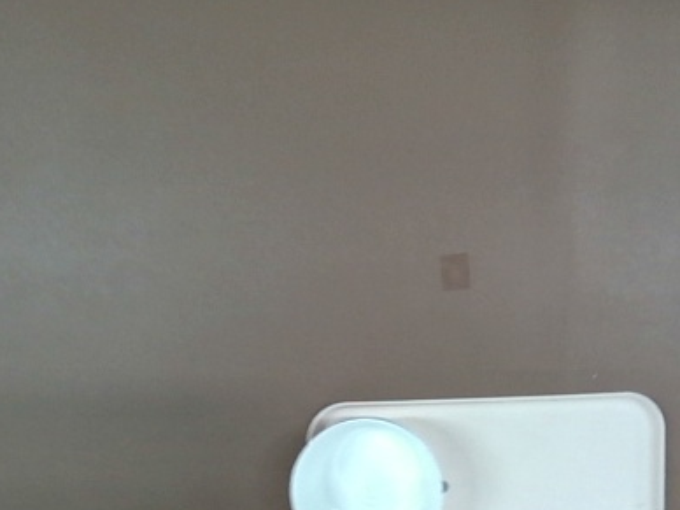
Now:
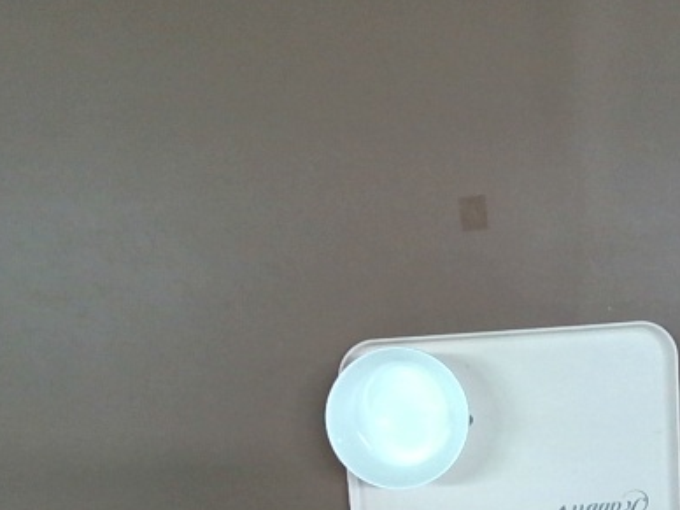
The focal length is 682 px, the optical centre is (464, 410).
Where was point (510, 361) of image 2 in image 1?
[489, 428]
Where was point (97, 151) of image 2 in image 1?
[54, 192]
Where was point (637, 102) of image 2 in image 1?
[632, 161]
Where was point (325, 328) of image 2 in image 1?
[294, 388]
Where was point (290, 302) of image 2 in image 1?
[258, 359]
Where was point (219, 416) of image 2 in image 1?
[181, 475]
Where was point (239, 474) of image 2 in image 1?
out of view
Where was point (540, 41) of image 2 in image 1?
[532, 92]
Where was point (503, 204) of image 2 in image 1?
[487, 263]
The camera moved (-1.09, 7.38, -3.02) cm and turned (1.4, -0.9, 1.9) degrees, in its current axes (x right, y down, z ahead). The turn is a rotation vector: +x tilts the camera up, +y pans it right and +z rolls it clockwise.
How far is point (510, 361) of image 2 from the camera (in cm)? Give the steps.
Same point in image 1: (489, 428)
Lens distortion: small
Corrected for the turn = (489, 428) rotated by (-1.4, 0.9, -1.9) degrees = (501, 444)
Shift in y = 444 - 361 = 83 px
Pixels from centre = 444 - 410 = 34 px
Depth = (focal length * move down - pixels from centre * move ahead) / shift = (682 * 7.38 - 34 * (-3.02)) / 83 = (5033.16 - (-102.68)) / 83 = 5135.84 / 83 = 61.9 cm
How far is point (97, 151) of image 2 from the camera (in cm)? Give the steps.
Same point in image 1: (54, 192)
Lens distortion: small
Corrected for the turn = (54, 192) rotated by (-1.4, 0.9, -1.9) degrees = (65, 225)
Shift in y = 225 - 151 = 74 px
Pixels from centre = 225 - 410 = -185 px
Depth = (focal length * move down - pixels from centre * move ahead) / shift = (682 * 7.38 - (-185) * (-3.02)) / 74 = (5033.16 - 558.7) / 74 = 4474.46 / 74 = 60.5 cm
